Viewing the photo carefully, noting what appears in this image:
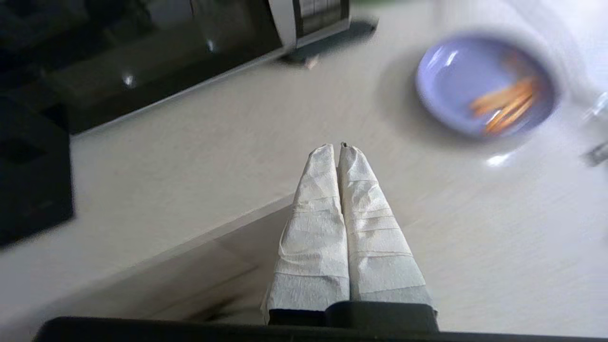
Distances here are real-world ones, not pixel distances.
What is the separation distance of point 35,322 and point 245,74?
1.532 ft

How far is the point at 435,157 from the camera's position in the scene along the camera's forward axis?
1.426ft

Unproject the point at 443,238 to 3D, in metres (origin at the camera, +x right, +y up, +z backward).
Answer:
(0.176, -0.086, -0.387)

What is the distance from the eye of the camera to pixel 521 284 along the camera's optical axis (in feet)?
1.161

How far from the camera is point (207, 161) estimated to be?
47.1 cm

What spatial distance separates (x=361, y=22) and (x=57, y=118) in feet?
1.666

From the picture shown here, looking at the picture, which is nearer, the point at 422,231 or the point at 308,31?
the point at 422,231

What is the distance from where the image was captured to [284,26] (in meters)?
0.452

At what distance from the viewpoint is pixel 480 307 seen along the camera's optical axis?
348 millimetres

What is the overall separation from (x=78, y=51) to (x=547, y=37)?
71.0 centimetres

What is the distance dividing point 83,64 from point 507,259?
1.925ft

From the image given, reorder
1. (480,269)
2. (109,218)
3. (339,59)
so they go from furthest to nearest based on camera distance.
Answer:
(339,59), (109,218), (480,269)

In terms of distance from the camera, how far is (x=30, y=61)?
0.365m

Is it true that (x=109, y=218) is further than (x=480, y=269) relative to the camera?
Yes

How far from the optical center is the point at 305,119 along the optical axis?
48.5cm

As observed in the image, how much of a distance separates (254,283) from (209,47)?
34.2 centimetres

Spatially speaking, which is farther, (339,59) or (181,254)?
(339,59)

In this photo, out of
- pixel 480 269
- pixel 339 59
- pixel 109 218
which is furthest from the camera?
pixel 339 59

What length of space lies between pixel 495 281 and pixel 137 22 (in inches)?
21.23

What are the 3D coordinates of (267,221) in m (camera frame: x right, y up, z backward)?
(-0.051, -0.070, -0.425)

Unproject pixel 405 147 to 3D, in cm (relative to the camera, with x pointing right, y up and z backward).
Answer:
(14.8, 3.3, -44.6)

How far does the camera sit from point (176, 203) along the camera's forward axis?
44.7cm

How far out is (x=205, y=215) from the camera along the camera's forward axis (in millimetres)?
433
